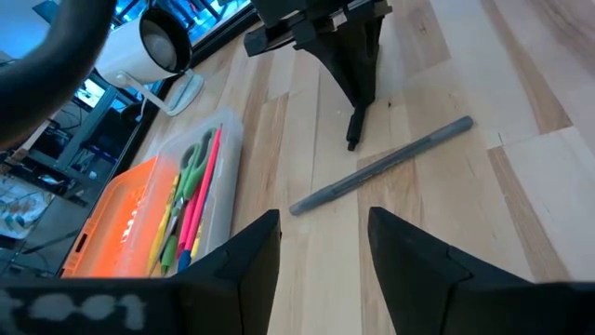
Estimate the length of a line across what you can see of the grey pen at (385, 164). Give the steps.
Physical size ≈ 15.3 cm
Edge pixels: (291, 213), (472, 120)
Size in pixels = √((472 − 291)² + (213 − 120)²) = 203 px
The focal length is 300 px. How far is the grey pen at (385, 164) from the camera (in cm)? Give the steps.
Depth = focal length × physical size / size in pixels = 300 × 15.3 / 203 = 22.6 cm
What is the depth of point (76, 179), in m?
3.026
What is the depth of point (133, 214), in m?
0.449
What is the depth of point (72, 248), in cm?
41.6
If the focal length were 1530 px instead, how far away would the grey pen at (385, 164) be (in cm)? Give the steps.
Depth = focal length × physical size / size in pixels = 1530 × 15.3 / 203 = 115.3 cm
